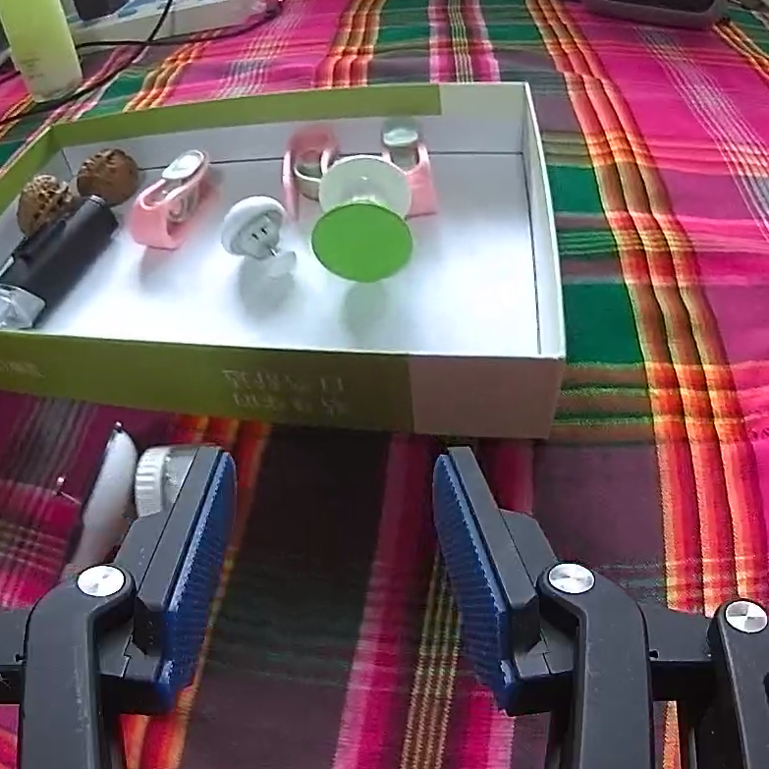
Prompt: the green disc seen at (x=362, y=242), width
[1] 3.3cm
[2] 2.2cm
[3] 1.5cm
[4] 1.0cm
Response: 1

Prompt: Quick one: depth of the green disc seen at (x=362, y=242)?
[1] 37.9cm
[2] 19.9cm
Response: 2

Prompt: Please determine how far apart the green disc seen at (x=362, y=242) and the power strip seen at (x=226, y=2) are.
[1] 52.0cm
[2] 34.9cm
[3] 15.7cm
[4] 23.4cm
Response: 2

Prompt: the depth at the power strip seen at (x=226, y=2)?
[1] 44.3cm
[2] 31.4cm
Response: 1

